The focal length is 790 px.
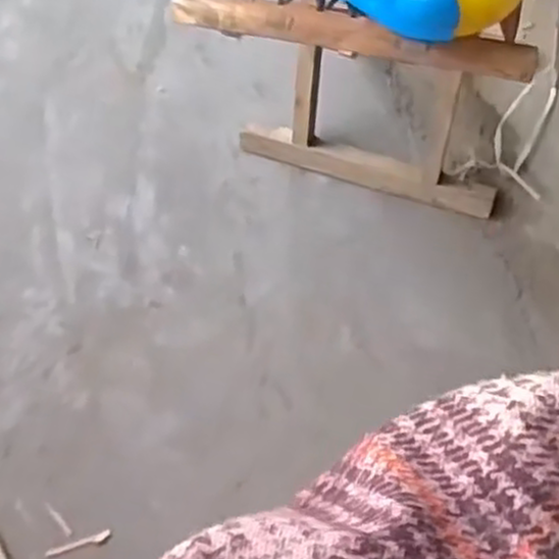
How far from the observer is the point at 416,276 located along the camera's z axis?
2.606 feet

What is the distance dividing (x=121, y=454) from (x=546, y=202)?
477mm

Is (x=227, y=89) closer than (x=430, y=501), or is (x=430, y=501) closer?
(x=430, y=501)

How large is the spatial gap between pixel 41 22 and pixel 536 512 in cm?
88.0

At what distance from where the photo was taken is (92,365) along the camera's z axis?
828mm

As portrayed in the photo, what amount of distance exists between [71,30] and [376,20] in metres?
0.494

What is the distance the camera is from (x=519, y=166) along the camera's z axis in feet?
2.630

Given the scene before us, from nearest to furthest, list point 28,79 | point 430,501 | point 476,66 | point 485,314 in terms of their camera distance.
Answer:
point 430,501 → point 476,66 → point 485,314 → point 28,79

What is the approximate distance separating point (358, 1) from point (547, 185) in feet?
1.094

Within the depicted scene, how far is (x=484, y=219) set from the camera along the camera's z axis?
79.4 centimetres

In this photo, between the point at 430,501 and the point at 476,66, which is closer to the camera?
the point at 430,501

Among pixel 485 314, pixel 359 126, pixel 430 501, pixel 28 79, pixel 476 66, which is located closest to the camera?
pixel 430 501

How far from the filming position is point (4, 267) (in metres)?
0.866

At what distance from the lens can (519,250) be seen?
778mm

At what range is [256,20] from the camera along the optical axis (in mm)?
593

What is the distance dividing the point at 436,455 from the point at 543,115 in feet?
2.137

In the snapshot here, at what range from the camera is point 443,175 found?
793 millimetres

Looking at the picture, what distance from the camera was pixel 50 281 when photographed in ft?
2.803

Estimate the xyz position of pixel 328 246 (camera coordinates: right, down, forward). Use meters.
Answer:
(0.053, -0.035, 0.816)

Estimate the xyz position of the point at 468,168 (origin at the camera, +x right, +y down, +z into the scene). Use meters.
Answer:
(0.197, -0.115, 0.799)

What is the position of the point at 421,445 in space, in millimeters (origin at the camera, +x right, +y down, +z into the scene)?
(47, 54, 256)

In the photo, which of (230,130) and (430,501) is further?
(230,130)

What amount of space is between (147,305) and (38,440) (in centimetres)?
16.0
